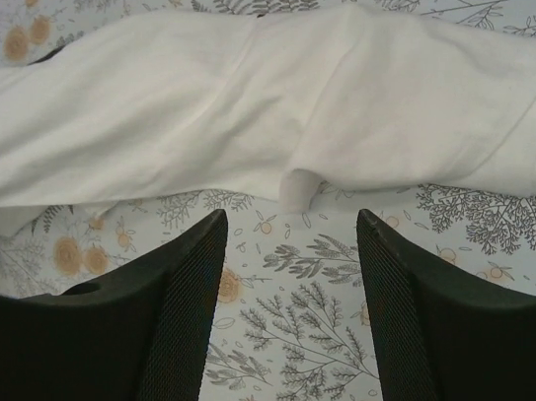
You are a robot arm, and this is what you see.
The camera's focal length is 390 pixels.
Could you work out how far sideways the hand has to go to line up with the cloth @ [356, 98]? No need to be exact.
About 4 cm to the right.
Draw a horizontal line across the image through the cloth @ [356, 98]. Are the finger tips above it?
Nope.
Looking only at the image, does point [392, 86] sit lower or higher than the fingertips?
In the image, point [392, 86] appears higher than the fingertips.
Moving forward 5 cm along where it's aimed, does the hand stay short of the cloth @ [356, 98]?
Yep
